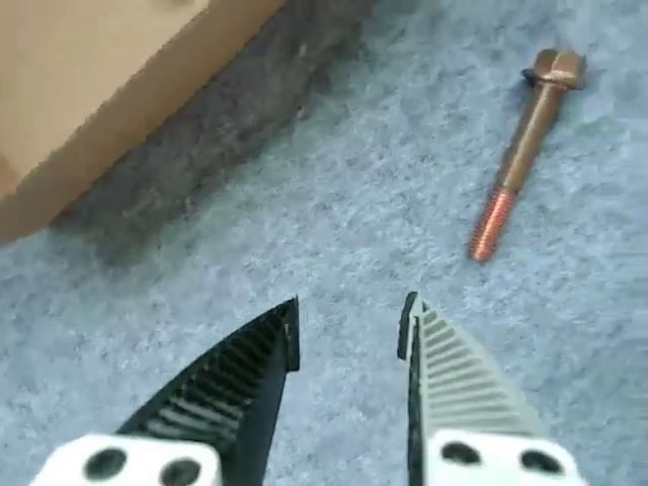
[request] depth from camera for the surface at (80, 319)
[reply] 7.3 in
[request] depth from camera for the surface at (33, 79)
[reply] 6.0 in
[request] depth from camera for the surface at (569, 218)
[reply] 6.5 in
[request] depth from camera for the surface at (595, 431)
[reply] 7.8 in
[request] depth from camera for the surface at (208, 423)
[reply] 3.3 in
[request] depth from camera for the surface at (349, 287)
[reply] 6.9 in
